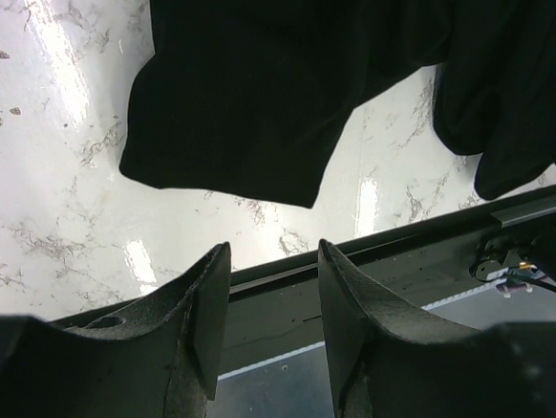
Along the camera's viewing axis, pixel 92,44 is 21.7 cm out.
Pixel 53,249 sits 28.5 cm from the camera.
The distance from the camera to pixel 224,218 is 32.1 cm.
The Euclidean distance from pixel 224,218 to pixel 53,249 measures 13.3 cm.
